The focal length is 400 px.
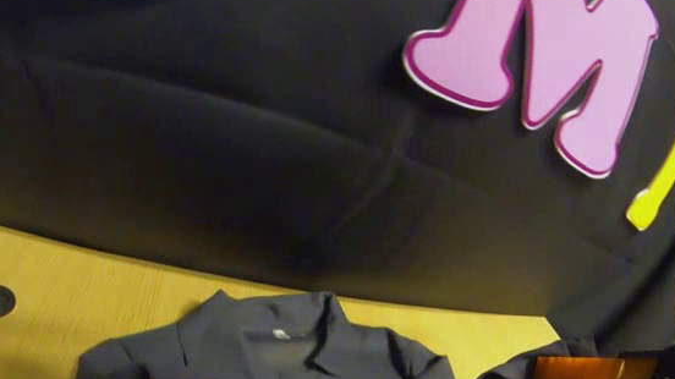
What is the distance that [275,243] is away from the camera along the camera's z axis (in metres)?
0.405

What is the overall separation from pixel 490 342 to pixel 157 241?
525mm

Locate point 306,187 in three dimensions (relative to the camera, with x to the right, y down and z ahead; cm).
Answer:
(-2.8, -0.2, 35.5)

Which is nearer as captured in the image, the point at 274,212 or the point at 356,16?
the point at 356,16

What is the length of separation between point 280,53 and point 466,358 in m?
0.490

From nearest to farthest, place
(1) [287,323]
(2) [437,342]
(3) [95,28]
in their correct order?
(3) [95,28]
(1) [287,323]
(2) [437,342]

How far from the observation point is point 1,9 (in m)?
0.180

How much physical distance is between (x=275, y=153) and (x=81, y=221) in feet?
0.745

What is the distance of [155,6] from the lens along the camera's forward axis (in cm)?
22.0

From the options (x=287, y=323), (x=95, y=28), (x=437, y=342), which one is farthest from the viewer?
(x=437, y=342)

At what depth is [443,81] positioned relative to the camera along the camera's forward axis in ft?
0.997

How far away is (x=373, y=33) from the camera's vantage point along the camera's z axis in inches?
10.74

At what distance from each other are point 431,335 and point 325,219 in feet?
0.903

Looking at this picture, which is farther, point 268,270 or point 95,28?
point 268,270

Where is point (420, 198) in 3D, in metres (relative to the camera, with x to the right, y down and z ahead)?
(0.084, 0.009, 0.390)

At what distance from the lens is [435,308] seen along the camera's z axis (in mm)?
569

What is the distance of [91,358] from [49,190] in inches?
7.73

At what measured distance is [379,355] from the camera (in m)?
0.429

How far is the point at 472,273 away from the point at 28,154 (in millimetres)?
547

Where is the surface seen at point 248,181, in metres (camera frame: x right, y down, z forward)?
(-0.078, -0.008, 0.339)

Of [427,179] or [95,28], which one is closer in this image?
[95,28]

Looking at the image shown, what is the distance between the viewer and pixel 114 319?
32.1 centimetres

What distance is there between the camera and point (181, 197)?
0.339 m
